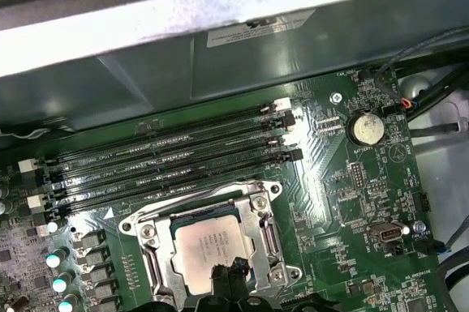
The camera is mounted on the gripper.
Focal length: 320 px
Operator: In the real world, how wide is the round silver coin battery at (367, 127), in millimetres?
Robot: Something like 21 mm.
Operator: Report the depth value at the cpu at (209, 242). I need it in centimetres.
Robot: Roughly 19.4 cm from the viewpoint.
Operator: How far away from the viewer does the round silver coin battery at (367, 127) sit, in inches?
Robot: I'd say 7.9 in.
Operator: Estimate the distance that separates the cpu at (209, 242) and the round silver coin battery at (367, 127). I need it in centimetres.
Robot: That's roughly 12.2 cm.
